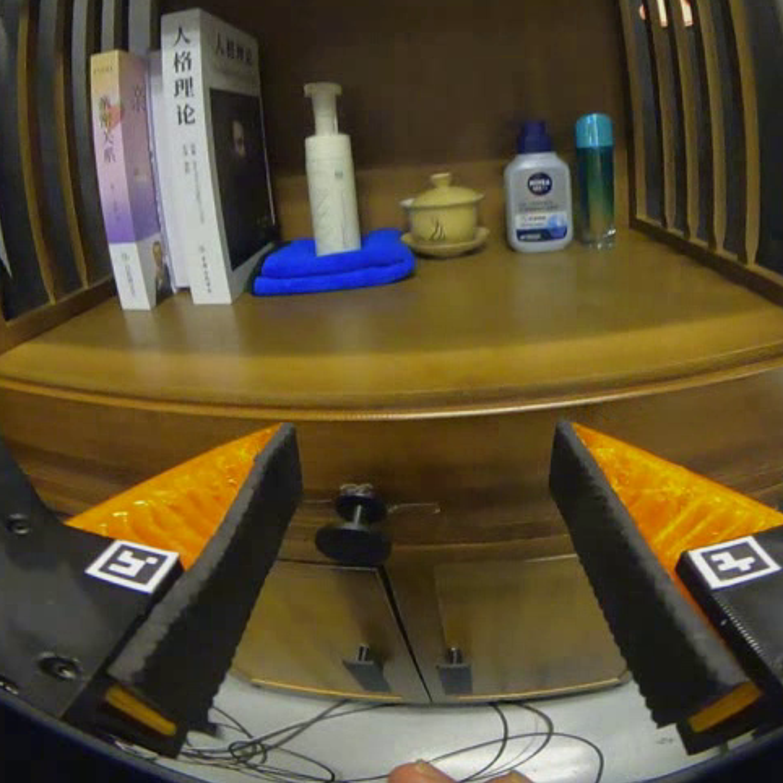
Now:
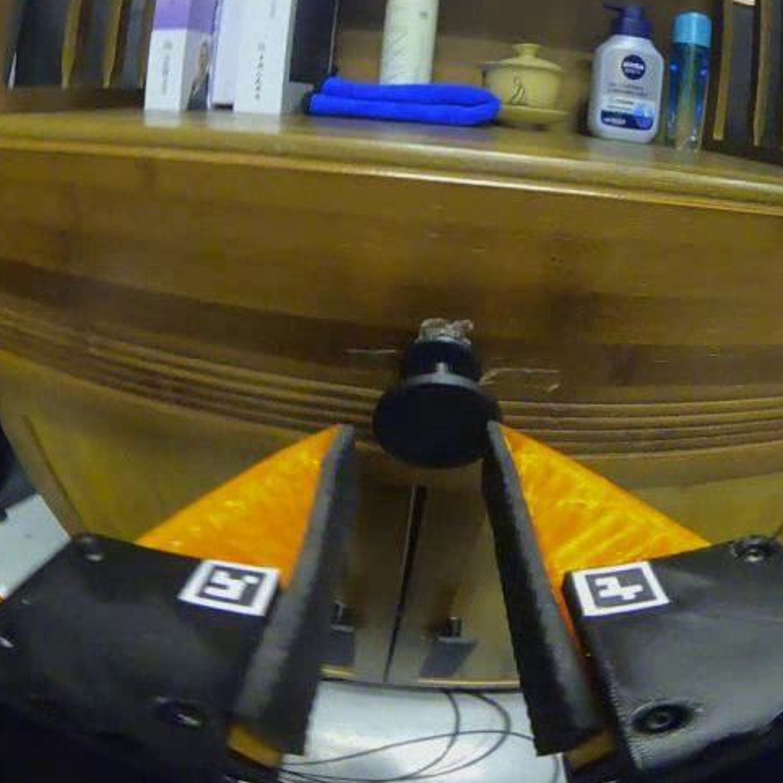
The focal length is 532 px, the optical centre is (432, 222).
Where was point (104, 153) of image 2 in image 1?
[114, 404]
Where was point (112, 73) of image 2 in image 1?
[87, 273]
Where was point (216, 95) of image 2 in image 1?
[178, 282]
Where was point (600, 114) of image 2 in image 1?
[516, 233]
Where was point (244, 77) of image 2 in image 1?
[194, 274]
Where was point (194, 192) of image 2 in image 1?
[184, 428]
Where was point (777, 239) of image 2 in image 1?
[614, 412]
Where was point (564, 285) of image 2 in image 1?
[446, 465]
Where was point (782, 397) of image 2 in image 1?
hidden
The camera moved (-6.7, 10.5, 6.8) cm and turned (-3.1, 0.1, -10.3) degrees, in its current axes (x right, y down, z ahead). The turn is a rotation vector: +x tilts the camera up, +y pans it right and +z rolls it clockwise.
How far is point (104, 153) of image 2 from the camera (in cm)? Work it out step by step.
Match in image 1: (114, 404)
Lens distortion: too large to triangulate
Estimated depth: about 19.1 cm
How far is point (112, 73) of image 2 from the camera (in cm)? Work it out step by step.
Match in image 1: (87, 273)
Lens distortion: too large to triangulate
Estimated depth: about 34.5 cm
